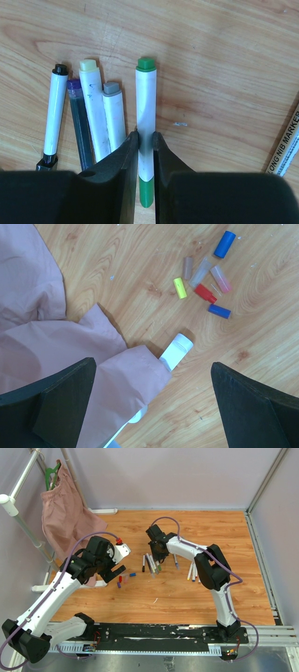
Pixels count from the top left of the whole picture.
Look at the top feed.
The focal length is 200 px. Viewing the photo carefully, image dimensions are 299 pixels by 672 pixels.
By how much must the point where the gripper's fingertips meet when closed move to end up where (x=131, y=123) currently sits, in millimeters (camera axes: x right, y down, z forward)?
(-11, -10, 0)

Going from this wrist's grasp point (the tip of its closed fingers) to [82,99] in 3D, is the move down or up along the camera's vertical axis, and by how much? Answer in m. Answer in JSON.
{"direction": "up", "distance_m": 0.027}

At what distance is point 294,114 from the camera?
0.423 feet

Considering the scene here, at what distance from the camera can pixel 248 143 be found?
5.79 inches

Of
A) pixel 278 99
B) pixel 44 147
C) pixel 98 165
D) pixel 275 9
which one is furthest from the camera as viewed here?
pixel 44 147

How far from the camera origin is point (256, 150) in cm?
14.9

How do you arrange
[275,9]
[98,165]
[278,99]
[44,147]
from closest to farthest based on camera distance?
[98,165] < [275,9] < [278,99] < [44,147]

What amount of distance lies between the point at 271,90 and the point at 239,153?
52mm

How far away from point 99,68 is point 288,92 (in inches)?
4.94

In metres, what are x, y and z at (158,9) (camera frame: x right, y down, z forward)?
(0.005, -0.060, 0.116)

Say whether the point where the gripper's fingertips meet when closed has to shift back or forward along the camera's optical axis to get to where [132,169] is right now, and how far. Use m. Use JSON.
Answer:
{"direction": "back", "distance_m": 0.050}

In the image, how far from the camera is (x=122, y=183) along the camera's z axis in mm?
70

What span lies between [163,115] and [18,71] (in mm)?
106

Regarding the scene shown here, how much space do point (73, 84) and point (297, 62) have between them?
0.144 meters

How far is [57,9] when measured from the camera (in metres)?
0.121

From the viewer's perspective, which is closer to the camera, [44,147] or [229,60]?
[229,60]

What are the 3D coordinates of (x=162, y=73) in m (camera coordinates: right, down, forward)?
(0.008, -0.025, 0.132)

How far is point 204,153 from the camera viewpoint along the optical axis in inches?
6.08

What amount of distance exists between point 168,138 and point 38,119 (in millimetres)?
101

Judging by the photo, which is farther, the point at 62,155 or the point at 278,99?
the point at 62,155

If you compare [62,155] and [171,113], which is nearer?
[171,113]

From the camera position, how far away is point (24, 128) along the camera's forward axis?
16.1cm

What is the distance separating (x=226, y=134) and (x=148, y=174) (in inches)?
2.61

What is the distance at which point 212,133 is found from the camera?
147 mm

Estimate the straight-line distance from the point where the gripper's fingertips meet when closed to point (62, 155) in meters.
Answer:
0.074

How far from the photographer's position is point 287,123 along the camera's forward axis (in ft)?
0.452

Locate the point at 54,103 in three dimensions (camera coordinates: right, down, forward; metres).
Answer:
(-0.065, -0.006, 0.139)
